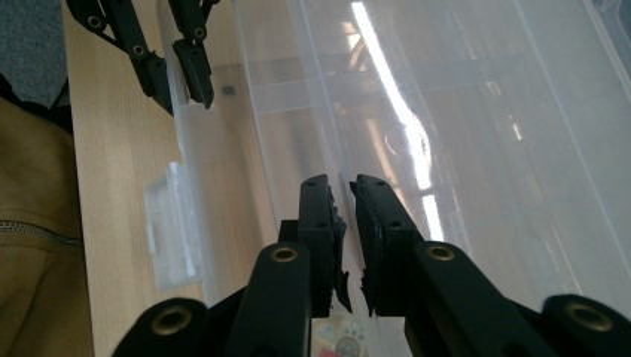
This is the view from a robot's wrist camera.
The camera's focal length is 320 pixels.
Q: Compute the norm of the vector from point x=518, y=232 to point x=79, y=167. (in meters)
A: 0.332 m
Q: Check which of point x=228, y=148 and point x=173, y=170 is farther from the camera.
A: point x=228, y=148
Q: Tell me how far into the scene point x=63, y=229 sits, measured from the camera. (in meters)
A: 0.242 m
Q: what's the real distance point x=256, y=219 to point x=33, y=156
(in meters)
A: 0.173 m
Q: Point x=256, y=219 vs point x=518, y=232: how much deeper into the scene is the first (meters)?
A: 0.051 m
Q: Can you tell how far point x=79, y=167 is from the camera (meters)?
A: 0.256 m
